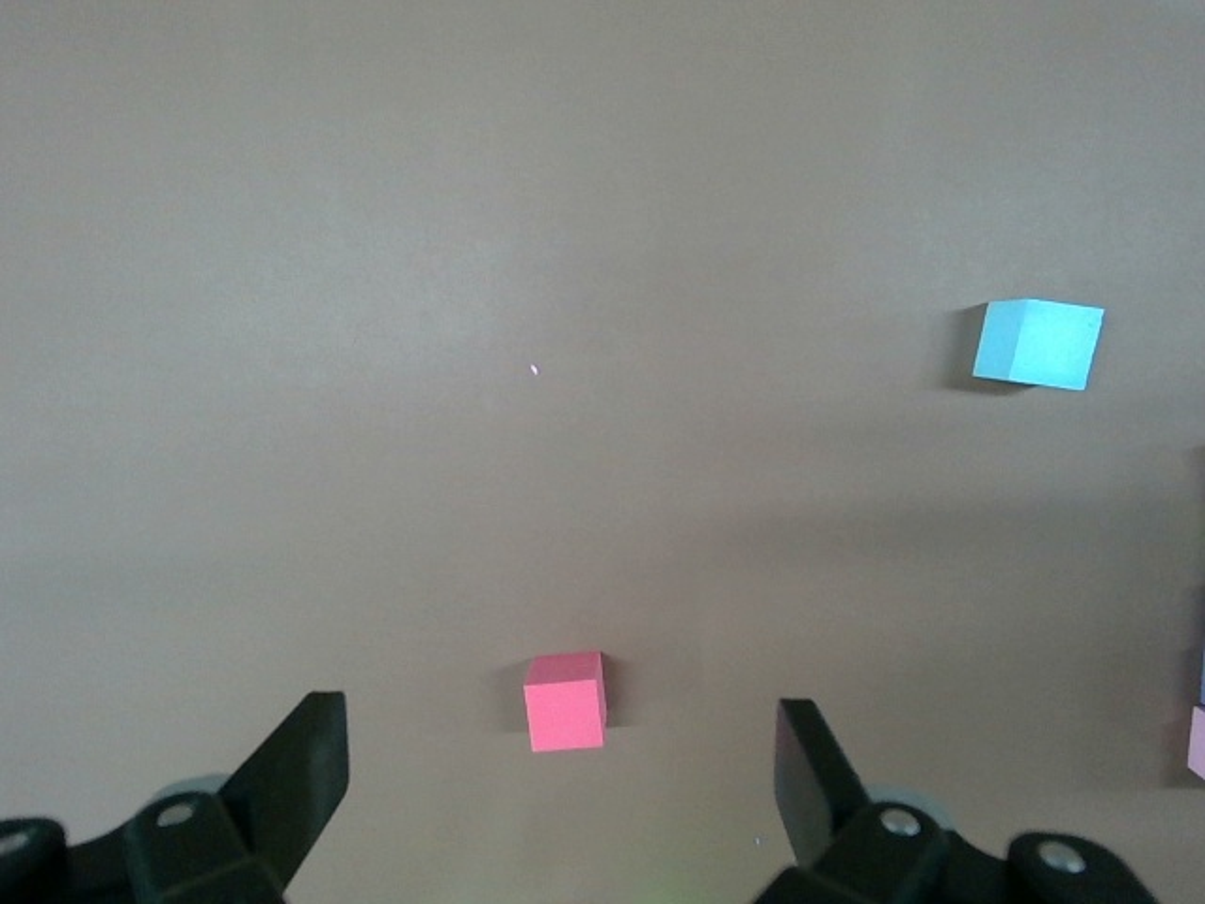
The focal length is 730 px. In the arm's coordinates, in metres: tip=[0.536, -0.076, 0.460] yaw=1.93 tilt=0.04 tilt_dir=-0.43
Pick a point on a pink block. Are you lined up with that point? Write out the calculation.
Pink block: at (562, 688)
Where the gripper would land: (613, 468)
Gap right in the picture ≈ -0.044 m
Gap up in the picture ≈ -0.174 m
Picture right, in the arm's axes = (cos(yaw), sin(yaw)) = (cos(1.93), sin(1.93)) = (-0.352, 0.936)
Picture up, in the arm's axes = (-sin(yaw), cos(yaw)) = (-0.936, -0.352)
Move = gap right · picture right + gap up · picture up = -0.044 · (-0.352, 0.936) + (-0.174) · (-0.936, -0.352) = (0.178, 0.020) m
Goal = tip + move = (0.536, -0.076) + (0.178, 0.020) = (0.714, -0.056) m
Distance to move = √(0.178² + 0.020²) = 0.179 m
Lined up (within 0.02 m)? 0.179 ≥ 0.02, so no
